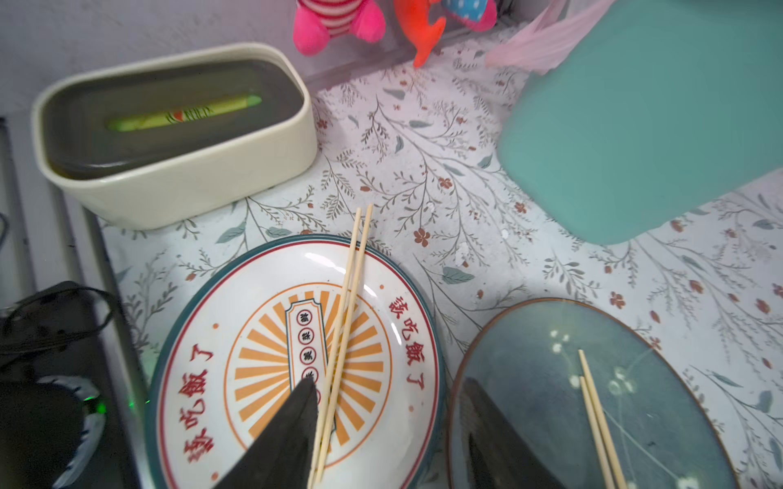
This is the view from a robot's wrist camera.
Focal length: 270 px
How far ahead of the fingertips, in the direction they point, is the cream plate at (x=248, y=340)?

9.5 centimetres

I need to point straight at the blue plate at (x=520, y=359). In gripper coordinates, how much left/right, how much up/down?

10.8 centimetres right; 9.6 centimetres down

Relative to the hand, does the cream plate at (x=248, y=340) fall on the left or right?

left

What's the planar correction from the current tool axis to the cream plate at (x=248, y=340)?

11.1 centimetres left; 7.4 centimetres down

